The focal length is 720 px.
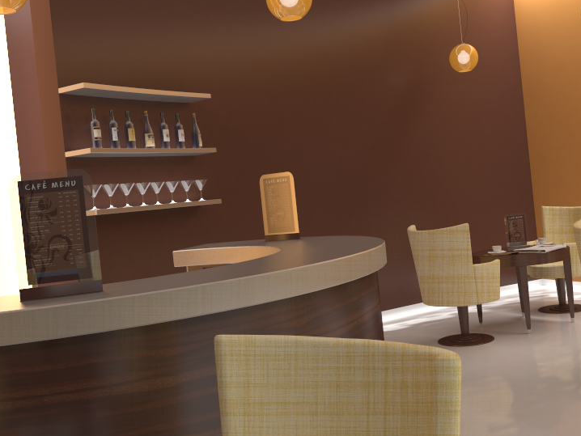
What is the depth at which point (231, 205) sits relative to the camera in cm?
634

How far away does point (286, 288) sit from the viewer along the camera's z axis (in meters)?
2.51

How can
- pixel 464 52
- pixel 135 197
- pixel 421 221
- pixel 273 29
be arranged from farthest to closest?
pixel 421 221 → pixel 464 52 → pixel 273 29 → pixel 135 197

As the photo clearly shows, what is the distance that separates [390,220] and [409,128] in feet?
3.41

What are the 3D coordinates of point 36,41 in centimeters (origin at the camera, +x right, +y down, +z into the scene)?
(-179, -125, 514)

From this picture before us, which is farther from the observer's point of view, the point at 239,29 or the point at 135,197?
the point at 239,29

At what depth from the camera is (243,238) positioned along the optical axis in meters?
6.42

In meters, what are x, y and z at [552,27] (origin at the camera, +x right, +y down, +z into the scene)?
(2.95, -2.15, 7.89)

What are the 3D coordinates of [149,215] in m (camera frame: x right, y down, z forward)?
(-1.10, -0.02, 5.68)

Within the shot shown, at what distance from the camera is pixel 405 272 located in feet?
24.9

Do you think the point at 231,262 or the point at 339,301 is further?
the point at 231,262

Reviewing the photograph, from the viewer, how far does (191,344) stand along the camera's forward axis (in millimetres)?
2356

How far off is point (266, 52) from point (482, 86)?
2.85m

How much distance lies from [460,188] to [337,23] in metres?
2.30

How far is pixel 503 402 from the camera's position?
428cm

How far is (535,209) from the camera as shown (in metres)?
8.44

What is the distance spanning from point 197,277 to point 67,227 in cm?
47

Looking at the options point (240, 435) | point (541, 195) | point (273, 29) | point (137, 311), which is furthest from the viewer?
point (541, 195)

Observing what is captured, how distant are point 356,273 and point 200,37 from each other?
393 cm

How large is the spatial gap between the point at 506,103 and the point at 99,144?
5102 millimetres

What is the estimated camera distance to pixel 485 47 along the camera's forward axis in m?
8.20

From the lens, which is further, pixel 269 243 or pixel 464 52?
pixel 464 52

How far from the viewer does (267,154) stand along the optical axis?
6.65 meters
